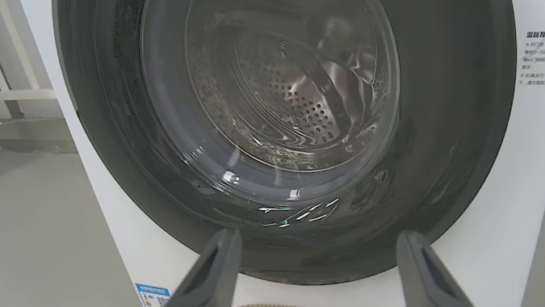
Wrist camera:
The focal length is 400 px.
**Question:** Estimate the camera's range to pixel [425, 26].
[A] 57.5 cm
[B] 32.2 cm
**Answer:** [B] 32.2 cm

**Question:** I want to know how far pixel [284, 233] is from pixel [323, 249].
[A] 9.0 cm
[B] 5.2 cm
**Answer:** [B] 5.2 cm

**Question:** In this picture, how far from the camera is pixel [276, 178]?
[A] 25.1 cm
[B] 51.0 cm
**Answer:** [B] 51.0 cm

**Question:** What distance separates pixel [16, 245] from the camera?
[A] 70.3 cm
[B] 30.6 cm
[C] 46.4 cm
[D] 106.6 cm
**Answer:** [D] 106.6 cm

